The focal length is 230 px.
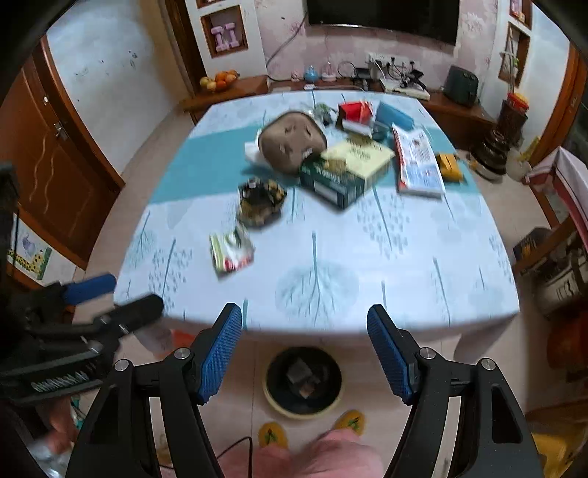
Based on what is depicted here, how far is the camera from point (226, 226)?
1.074 ft

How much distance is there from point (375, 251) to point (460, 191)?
8.78 inches

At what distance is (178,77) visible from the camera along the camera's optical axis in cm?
196.7

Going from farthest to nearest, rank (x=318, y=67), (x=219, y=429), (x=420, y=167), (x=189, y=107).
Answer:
1. (x=318, y=67)
2. (x=189, y=107)
3. (x=219, y=429)
4. (x=420, y=167)

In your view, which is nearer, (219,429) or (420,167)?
(420,167)

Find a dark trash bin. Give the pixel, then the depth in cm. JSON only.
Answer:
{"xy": [303, 381], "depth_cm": 75.0}

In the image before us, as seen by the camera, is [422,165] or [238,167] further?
[238,167]

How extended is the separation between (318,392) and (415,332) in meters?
0.650

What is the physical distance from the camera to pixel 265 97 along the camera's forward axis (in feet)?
1.862

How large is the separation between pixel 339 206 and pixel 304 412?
23.79 inches

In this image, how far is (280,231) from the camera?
12.26 inches

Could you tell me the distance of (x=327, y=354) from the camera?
608 mm

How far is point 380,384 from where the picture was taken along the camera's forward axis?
29.20 inches

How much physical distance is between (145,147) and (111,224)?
984mm

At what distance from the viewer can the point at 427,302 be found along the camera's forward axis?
243mm

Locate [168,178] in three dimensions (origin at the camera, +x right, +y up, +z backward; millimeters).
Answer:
(-297, 163, -415)

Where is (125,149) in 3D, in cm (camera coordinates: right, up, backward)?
(-174.9, 100.6, -152.1)

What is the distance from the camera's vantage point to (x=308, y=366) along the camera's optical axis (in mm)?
770

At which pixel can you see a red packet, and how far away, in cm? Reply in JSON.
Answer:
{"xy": [355, 110], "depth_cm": 40.6}
